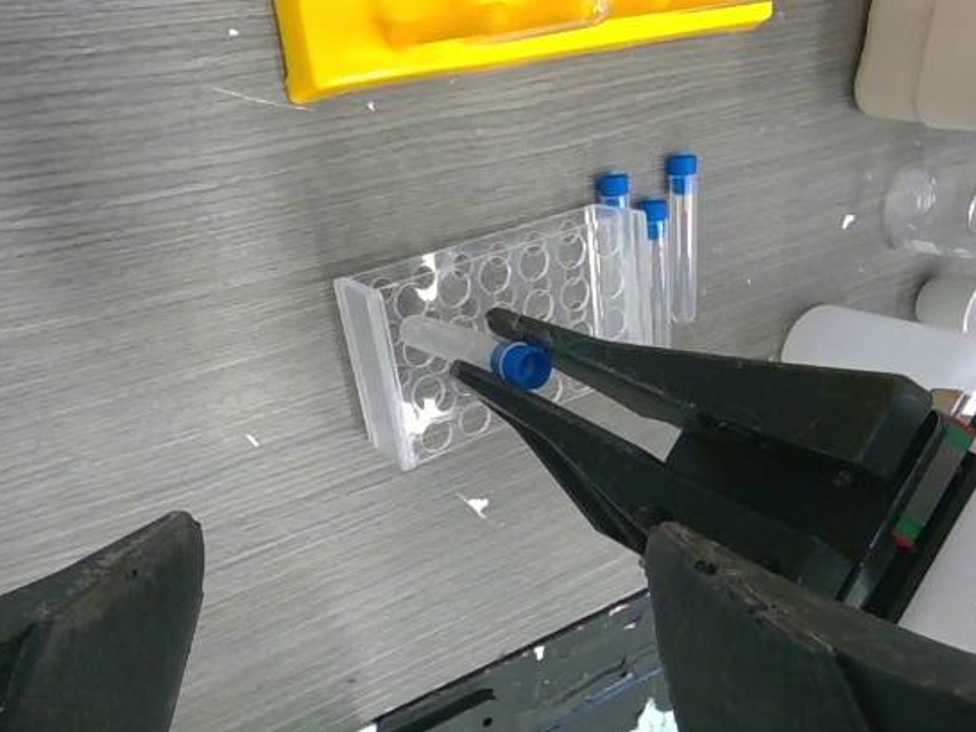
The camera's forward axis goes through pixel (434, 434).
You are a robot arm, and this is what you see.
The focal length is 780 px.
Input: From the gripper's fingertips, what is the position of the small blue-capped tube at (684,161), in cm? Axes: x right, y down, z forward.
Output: [12.0, -14.6, 21.4]
